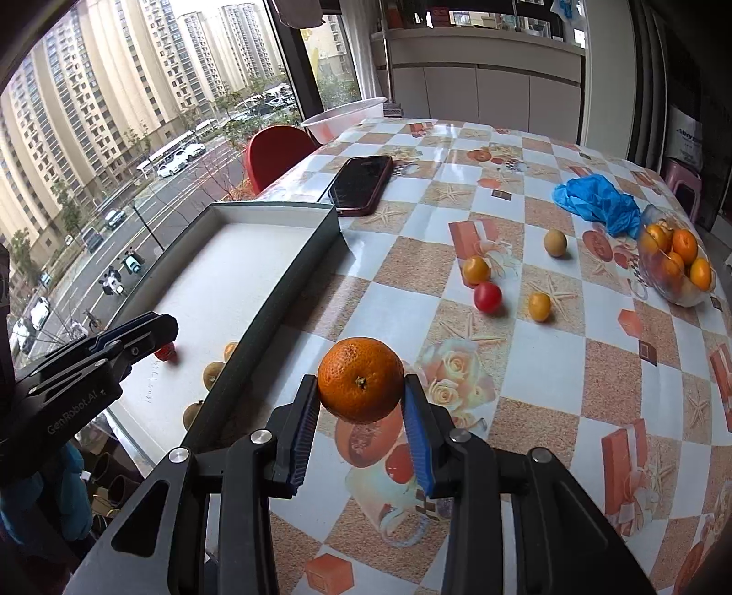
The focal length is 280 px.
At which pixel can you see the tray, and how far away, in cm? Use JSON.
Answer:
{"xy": [238, 256], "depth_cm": 30.6}

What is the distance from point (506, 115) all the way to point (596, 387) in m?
1.57

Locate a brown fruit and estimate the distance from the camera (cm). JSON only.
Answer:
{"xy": [555, 243], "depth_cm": 21.1}

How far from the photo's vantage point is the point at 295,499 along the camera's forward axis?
14.8 centimetres

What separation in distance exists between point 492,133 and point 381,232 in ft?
1.29

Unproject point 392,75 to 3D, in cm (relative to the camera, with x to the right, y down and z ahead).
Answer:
(18.1, -128.1, 110.8)

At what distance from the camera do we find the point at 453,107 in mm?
1187

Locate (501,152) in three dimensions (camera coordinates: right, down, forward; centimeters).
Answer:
(24.1, -27.2, 37.6)

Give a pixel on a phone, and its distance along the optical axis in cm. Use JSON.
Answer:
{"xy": [362, 186], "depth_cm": 34.4}

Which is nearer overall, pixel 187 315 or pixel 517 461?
pixel 517 461

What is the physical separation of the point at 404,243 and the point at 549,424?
0.677 ft

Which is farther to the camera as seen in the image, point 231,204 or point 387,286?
point 231,204

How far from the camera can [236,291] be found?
10.63 inches

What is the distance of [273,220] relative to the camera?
32.4 centimetres

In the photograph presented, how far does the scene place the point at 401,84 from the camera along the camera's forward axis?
1.16 metres

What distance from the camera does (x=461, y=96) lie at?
1110 millimetres

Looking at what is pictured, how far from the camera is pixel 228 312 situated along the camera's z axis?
254 millimetres

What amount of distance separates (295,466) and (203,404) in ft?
0.42

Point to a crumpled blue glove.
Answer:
(595, 204)

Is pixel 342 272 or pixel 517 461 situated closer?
pixel 517 461

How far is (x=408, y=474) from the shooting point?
148 mm
